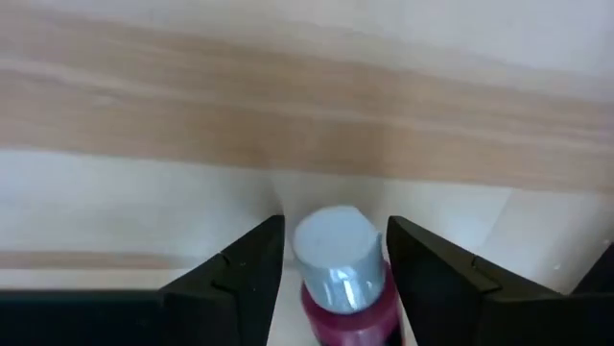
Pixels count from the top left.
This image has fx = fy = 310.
the pale cap located at <338, 279> camera distance: 3.3 inches
pixel <503, 186> observed depth: 4.8 inches
pixel <536, 276> depth (from camera): 6.1 inches
true distance the pale cap located at <338, 279> to pixel <521, 330>: 1.7 inches
pixel <484, 225> z distance from camera: 5.1 inches
range delta pixel <335, 54> minus pixel <521, 330>: 1.5 inches
pixel <313, 63> camera distance: 3.4 inches
depth to pixel <271, 232>: 3.5 inches
